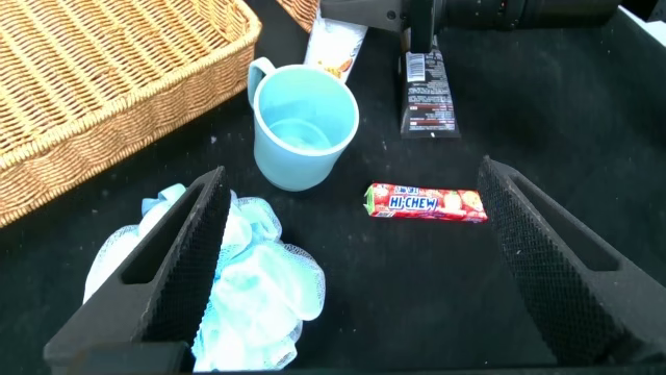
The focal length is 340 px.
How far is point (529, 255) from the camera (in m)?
0.09
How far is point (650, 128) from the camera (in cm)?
47.6
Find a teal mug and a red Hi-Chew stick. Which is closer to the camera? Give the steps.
Teal mug: pixel (302, 100), depth ≈ 29.0 cm
Red Hi-Chew stick: pixel (396, 201), depth ≈ 32.0 cm
Depths: 29.0 < 32.0
Closer: teal mug
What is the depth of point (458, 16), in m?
0.25
